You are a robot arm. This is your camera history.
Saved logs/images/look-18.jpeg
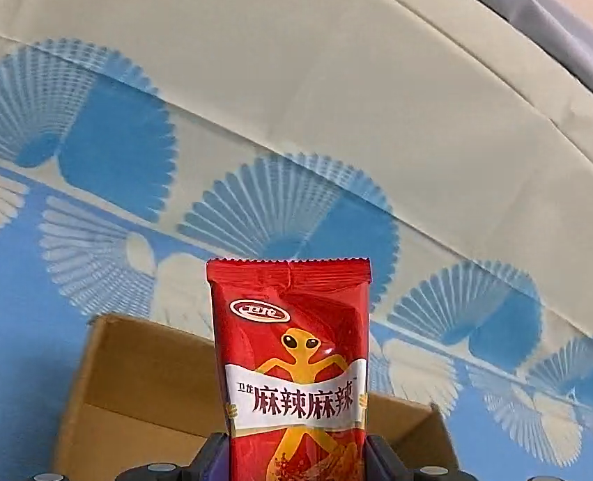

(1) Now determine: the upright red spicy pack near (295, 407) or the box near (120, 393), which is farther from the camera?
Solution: box
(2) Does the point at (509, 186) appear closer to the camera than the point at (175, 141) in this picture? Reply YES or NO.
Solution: NO
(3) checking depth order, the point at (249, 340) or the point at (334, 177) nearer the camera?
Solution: point at (249, 340)
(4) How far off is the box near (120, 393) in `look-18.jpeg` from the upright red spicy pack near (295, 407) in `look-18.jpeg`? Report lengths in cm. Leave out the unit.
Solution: 25.8
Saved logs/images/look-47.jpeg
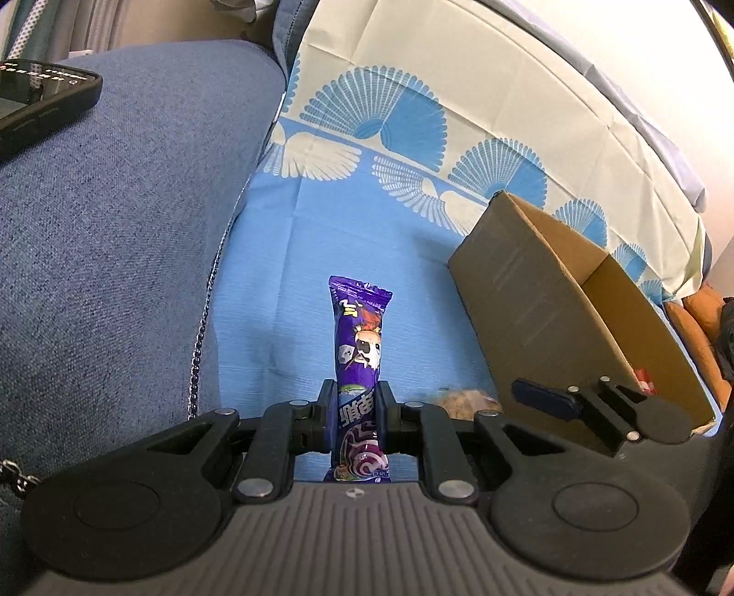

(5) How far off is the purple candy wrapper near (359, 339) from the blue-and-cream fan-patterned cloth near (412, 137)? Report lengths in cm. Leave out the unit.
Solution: 55.0
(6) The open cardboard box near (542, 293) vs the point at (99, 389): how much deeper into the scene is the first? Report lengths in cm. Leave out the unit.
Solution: 22.5
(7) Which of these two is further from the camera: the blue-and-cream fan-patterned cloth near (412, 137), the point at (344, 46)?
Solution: blue-and-cream fan-patterned cloth near (412, 137)
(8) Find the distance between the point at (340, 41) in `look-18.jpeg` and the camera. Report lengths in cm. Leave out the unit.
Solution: 55.0
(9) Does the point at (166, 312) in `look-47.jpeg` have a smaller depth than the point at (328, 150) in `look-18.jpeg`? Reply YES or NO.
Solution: YES
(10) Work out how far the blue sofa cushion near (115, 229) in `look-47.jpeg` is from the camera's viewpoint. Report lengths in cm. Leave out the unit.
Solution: 8.7
